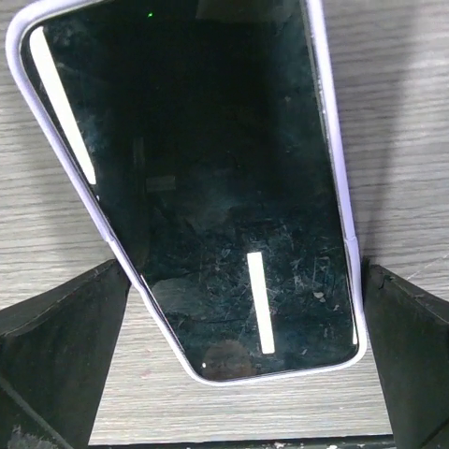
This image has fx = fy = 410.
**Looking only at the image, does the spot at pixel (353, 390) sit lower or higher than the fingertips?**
Lower

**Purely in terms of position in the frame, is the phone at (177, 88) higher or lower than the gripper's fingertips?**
Higher

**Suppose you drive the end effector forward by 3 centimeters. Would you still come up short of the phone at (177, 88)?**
No

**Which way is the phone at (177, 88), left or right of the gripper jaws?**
Left

